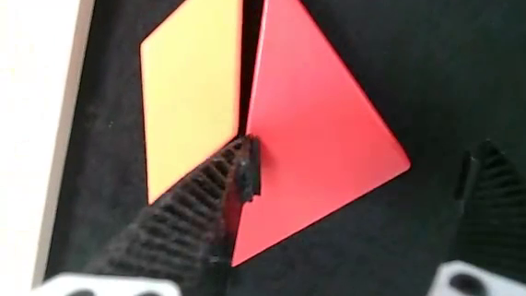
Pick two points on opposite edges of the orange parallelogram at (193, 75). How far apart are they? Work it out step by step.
Real size ~ 2.8 cm
Edges: (141, 73), (239, 77)
Apparent size = sqrt((239 - 141)**2 + (77 - 73)**2) = 98 px
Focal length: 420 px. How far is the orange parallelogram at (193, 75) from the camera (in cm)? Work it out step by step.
Distance from the camera = focal length * real size / apparent size = 420 * 2.8 / 98 = 12.0 cm
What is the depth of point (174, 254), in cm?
8.6
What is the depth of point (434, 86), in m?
0.122
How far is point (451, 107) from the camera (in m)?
0.125
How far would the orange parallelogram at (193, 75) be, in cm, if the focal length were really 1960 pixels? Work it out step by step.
Distance from the camera = focal length * real size / apparent size = 1960 * 2.8 / 98 = 56.0 cm
